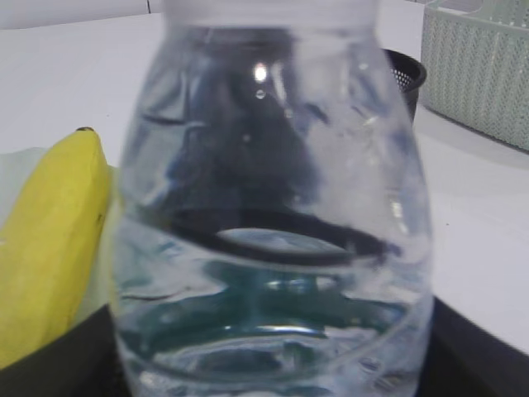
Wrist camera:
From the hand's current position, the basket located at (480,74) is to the right.
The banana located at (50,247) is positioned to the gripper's left.
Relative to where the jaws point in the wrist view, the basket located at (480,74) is 0.038m up.
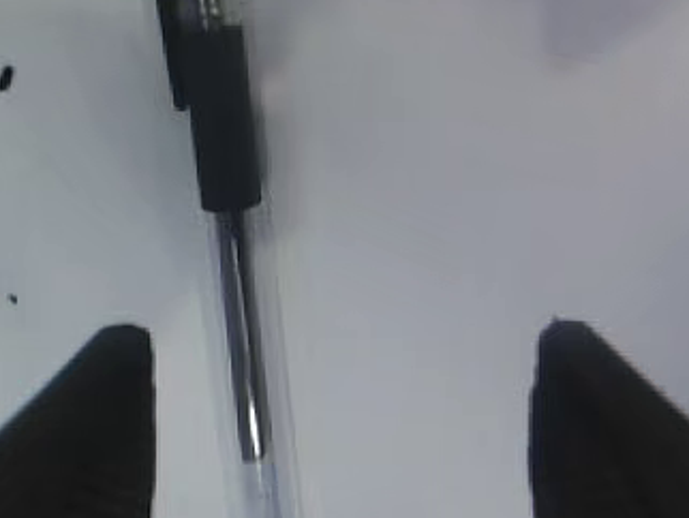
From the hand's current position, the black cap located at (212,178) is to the left.
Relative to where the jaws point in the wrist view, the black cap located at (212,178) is 0.003m up.
